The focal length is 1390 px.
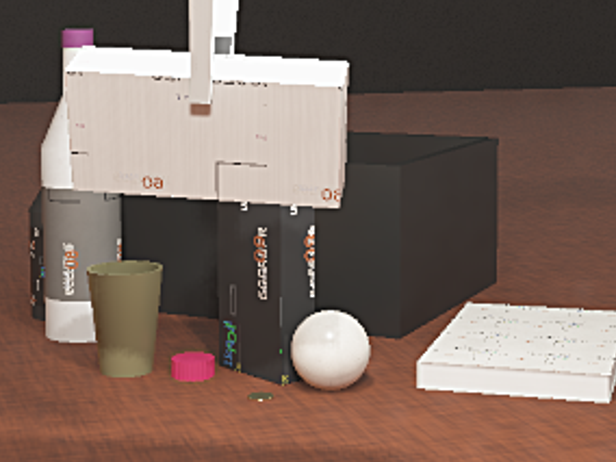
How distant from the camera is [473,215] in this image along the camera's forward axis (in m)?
1.537

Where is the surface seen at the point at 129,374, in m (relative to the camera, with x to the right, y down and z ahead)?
(-0.157, 0.125, 1.229)

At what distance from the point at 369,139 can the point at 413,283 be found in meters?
0.318

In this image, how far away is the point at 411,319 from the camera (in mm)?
1384

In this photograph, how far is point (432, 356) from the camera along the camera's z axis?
1.200m

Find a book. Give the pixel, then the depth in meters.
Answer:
(528, 352), 1.213 meters

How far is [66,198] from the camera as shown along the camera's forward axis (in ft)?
4.371

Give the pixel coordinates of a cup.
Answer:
[124,315]

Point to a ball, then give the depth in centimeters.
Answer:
[330,350], 115.3 centimeters

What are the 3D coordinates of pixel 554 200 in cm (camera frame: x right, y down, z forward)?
(40.3, -5.0, 227.5)

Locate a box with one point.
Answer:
[213,144]

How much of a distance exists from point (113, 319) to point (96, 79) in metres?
0.367

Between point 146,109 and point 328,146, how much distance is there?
121 mm

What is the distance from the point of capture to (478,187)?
5.068ft

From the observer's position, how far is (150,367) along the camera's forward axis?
4.081ft

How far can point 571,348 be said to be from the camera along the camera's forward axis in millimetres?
1227

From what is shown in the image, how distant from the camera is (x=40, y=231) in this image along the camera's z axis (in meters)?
1.430
